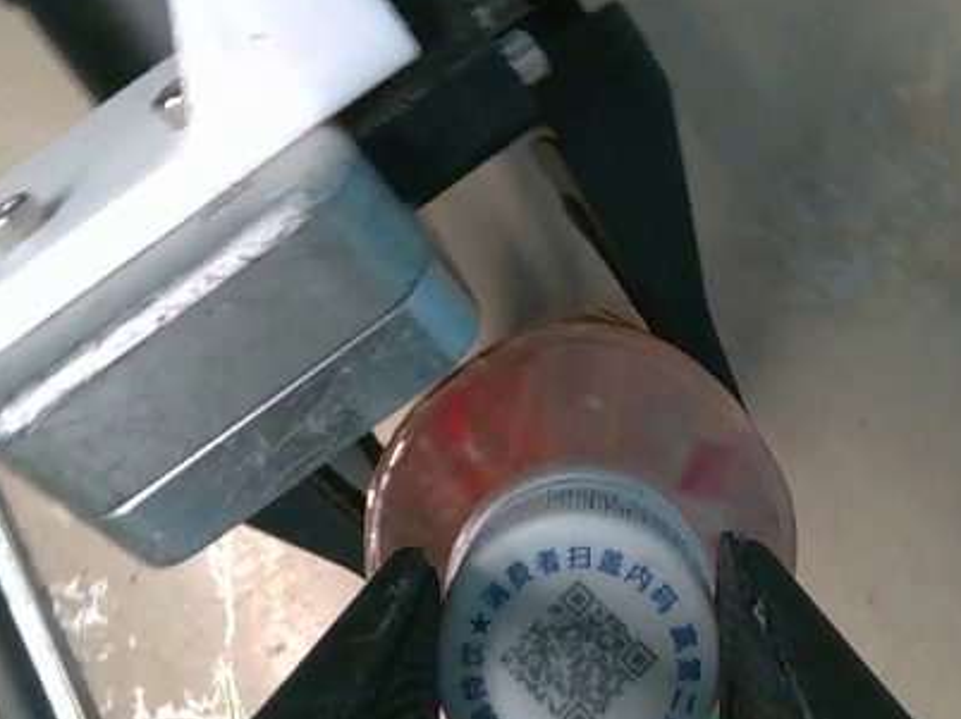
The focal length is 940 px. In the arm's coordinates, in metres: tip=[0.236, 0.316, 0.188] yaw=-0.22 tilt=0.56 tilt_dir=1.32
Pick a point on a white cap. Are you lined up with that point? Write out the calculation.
White cap: at (579, 665)
Spot straight below the gripper: (581, 593)
Error right in the image: about 0.000 m
Error up in the image: about -0.005 m
Image right, in the arm's axes = (cos(yaw), sin(yaw)) = (cos(-0.22), sin(-0.22)) = (0.976, -0.218)
Image up, in the arm's axes = (-sin(yaw), cos(yaw)) = (0.218, 0.976)
Move = error right * image right + error up * image up = 0.000 * (0.976, -0.218) + (-0.005) * (0.218, 0.976) = (-0.001, -0.005) m
Goal = tip + move = (0.236, 0.316) + (-0.001, -0.005) = (0.235, 0.311) m
Distance to move = sqrt((-0.001)^2 + (-0.005)^2) = 0.005 m
Lined up (within 0.02 m)? 0.005 < 0.02, so yes
